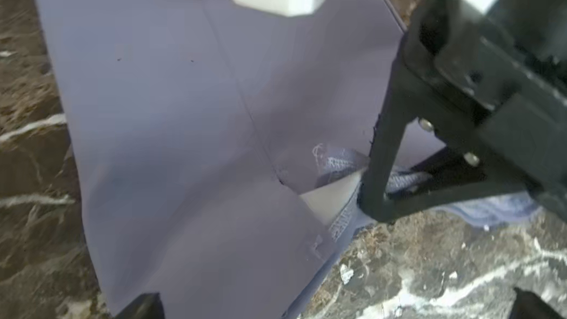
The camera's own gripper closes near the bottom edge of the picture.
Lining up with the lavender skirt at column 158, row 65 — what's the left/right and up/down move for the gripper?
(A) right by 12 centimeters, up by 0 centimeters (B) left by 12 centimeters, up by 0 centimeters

(B) left by 12 centimeters, up by 0 centimeters

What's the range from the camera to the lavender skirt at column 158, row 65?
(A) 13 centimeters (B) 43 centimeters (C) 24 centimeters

(C) 24 centimeters

